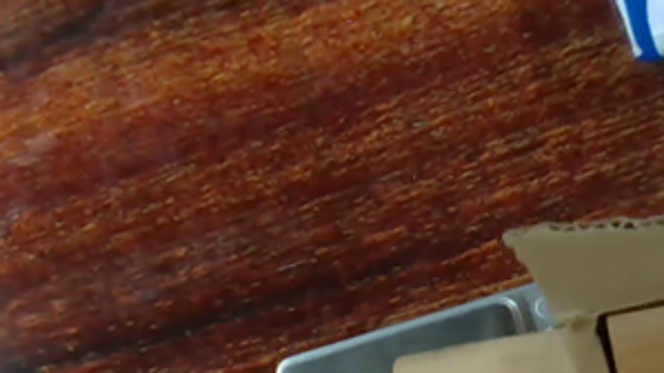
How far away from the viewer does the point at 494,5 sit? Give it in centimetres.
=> 40.0
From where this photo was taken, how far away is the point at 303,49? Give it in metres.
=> 0.423
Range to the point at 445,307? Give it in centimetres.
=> 40.8
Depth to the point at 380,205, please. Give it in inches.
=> 16.3
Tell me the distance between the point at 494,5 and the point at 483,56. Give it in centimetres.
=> 2.0
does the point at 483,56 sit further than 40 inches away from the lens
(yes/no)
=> no
